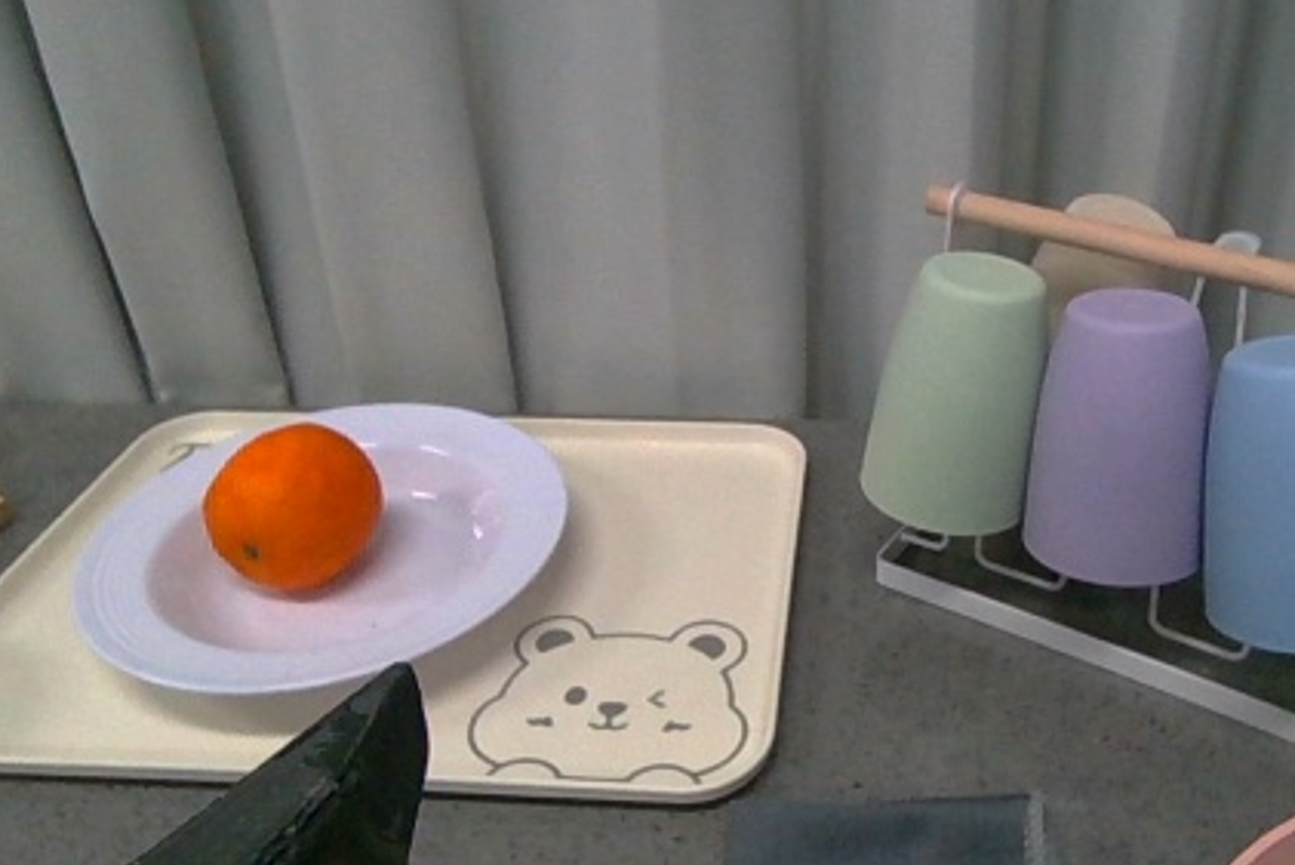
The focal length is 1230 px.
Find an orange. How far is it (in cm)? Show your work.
Pixel: (293, 506)
Edges: (234, 565), (356, 443)
Size in the image = √((356 - 234)² + (565 - 443)²) = 173 px
Physical size ≈ 7.7 cm
Distance from the camera = focal length × physical size / size in the image = 1230 × 7.7 / 173 = 54.7 cm
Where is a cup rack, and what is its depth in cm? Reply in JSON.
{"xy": [1155, 638], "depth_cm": 54.7}
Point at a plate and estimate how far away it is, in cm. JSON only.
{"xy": [478, 500], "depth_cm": 64.8}
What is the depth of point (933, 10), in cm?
62.3
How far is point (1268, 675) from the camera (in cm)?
52.7
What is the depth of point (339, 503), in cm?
56.8
